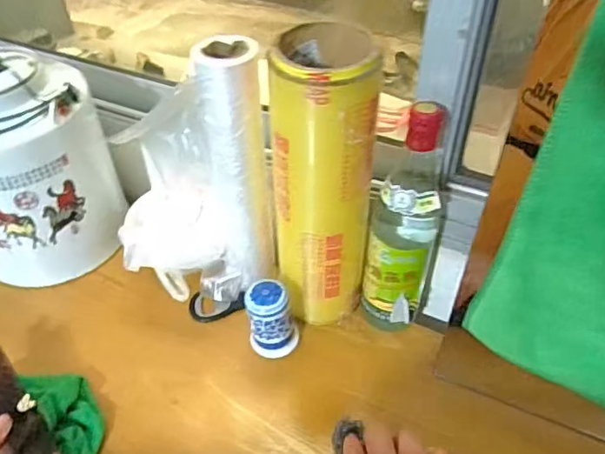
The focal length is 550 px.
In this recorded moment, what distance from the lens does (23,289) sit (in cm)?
65.7

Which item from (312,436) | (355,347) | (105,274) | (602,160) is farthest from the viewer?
(105,274)

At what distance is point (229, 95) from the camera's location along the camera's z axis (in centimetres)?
46.6

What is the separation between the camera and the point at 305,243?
0.544 m

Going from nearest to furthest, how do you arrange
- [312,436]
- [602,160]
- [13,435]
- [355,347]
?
[602,160], [13,435], [312,436], [355,347]

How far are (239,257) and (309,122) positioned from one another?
0.218 metres

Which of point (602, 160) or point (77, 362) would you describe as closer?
point (602, 160)

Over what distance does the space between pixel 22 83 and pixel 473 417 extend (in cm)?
54.2

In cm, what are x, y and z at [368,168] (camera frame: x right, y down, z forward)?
(5.9, -5.2, 49.0)

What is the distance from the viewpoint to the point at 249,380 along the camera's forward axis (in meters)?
0.574

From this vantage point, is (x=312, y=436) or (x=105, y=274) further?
(x=105, y=274)

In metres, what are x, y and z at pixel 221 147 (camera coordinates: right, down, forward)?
(-0.075, -0.074, 0.509)

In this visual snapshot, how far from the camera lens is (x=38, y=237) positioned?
0.608m

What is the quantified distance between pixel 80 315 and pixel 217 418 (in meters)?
0.207

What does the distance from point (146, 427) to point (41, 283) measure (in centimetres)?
23.1

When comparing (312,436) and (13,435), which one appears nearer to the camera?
(13,435)

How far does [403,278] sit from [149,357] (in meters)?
0.283

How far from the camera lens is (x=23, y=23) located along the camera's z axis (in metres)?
0.853

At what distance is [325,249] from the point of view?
1.742 feet

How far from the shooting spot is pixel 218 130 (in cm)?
49.4

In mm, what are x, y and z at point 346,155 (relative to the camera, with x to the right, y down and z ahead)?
(36, -59, 453)

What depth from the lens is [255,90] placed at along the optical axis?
47.1 centimetres

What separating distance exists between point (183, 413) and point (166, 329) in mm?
105
